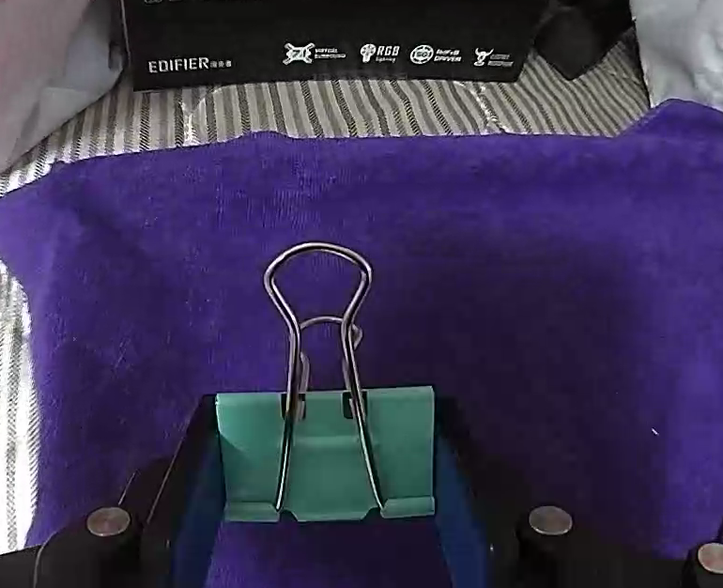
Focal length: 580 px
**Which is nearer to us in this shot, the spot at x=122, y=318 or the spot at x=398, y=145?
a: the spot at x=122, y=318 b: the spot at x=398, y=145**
a

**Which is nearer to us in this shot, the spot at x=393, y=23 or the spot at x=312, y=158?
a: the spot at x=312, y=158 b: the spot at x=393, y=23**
a

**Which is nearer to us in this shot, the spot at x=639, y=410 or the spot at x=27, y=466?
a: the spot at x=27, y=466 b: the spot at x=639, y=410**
a

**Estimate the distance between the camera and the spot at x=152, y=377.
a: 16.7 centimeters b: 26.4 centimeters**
a

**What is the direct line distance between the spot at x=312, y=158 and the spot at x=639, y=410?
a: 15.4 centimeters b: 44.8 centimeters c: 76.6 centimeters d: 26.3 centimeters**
a

